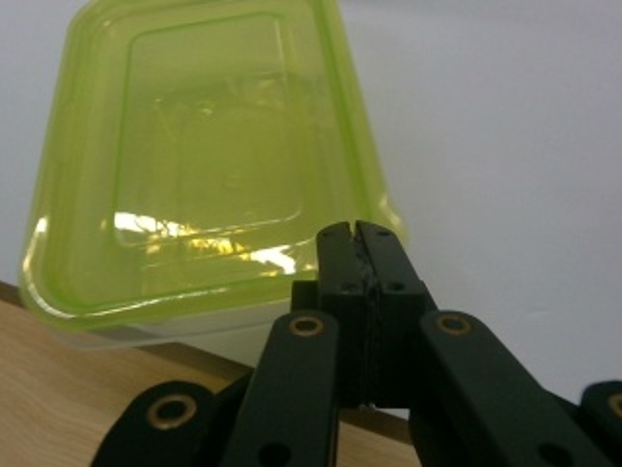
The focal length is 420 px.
Measured from the camera, the surface at (582, 55) is 218 millimetres away.
The surface at (457, 300) sits 170 millimetres from the camera.
In this image, the depth of the surface at (551, 67) is roughly 216 millimetres.
Between the surface at (551, 67) and the surface at (582, 55), the distance is 19 millimetres.
The camera sees the surface at (459, 222) at a depth of 184 millimetres.
Judging by eye, the surface at (407, 205) is 190 millimetres from the camera.
The Euclidean distance from the surface at (403, 34) to the surface at (457, 300) measures 150 millimetres.
Relative to the camera, the surface at (313, 205) sits at a depth of 193 millimetres.
